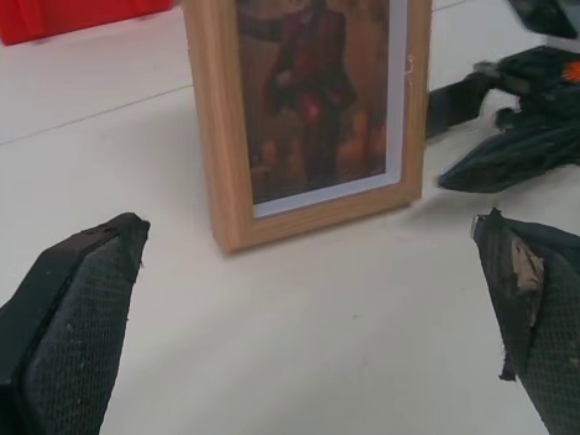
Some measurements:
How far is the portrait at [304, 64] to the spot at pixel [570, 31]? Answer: 140 mm
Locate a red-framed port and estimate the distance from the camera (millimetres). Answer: No red-framed port in this image
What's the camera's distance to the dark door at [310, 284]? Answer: Dark door not found
